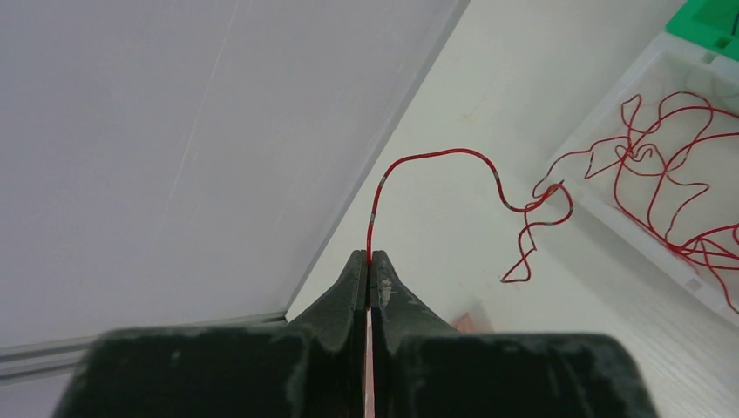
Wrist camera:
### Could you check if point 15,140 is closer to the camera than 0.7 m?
Yes

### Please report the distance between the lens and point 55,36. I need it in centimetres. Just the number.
28.6

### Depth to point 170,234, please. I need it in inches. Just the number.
17.8

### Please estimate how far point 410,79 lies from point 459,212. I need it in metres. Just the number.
0.195

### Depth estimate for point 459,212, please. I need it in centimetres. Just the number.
43.4

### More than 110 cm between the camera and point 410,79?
No

